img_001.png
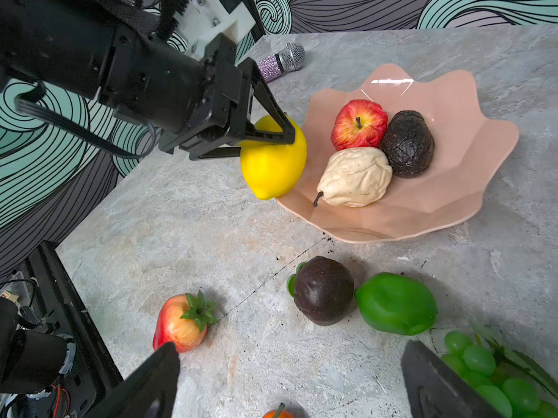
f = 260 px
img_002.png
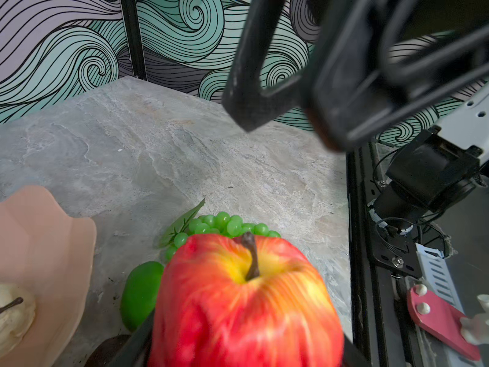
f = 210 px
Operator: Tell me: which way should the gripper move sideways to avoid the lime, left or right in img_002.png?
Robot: Right.
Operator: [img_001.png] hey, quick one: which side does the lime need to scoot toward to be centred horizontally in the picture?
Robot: Left.
